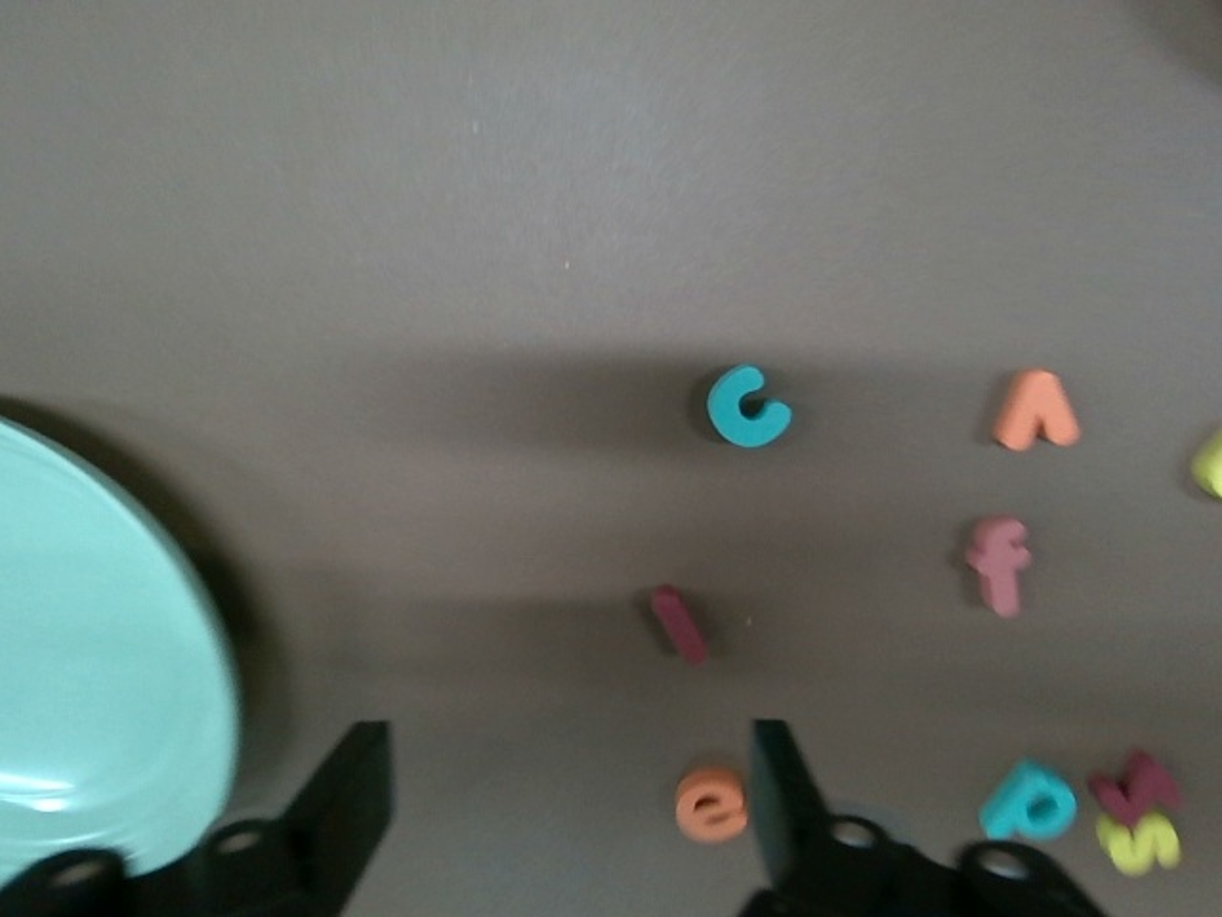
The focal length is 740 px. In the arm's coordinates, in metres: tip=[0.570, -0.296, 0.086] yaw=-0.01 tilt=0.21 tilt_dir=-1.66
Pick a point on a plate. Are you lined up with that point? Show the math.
Plate: at (117, 667)
Spot straight below the gripper: (590, 573)
Gap right in the picture: about -0.164 m
Gap up in the picture: about -0.030 m
Picture right, in the arm's axes = (cos(yaw), sin(yaw)) = (cos(-0.01), sin(-0.01)) = (1.000, -0.010)
Picture up, in the arm's axes = (-sin(yaw), cos(yaw)) = (0.010, 1.000)
Move = gap right * picture right + gap up * picture up = -0.164 * (1.000, -0.010) + (-0.030) * (0.010, 1.000) = (-0.164, -0.028) m
Target = tip + move = (0.570, -0.296) + (-0.164, -0.028) = (0.406, -0.324) m
Distance to move = sqrt((-0.164)^2 + (-0.028)^2) = 0.166 m
Lined up (within 0.02 m)? 0.166 >= 0.02, so no
